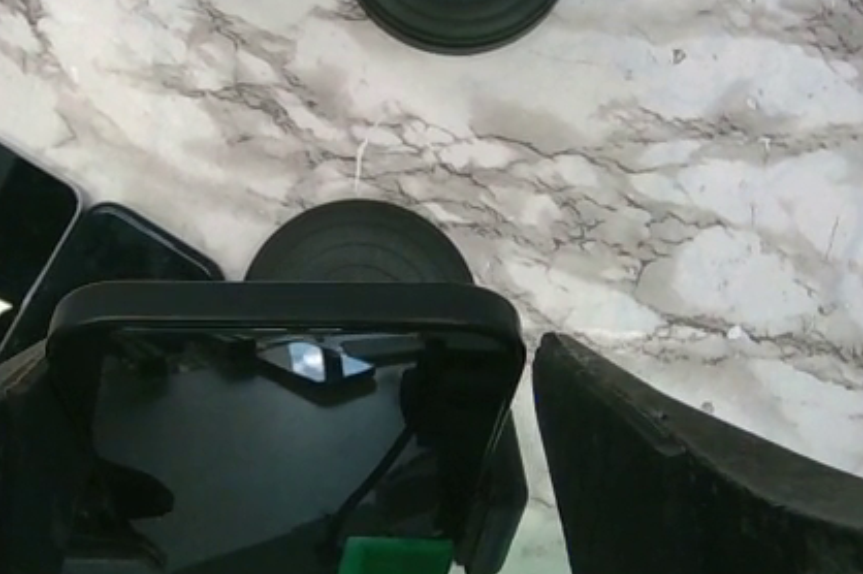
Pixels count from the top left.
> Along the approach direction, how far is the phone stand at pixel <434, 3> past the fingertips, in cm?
24.8 cm
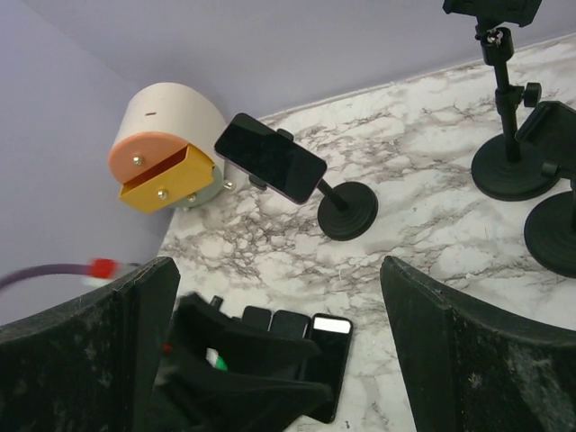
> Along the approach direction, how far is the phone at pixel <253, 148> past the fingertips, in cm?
29.8 cm
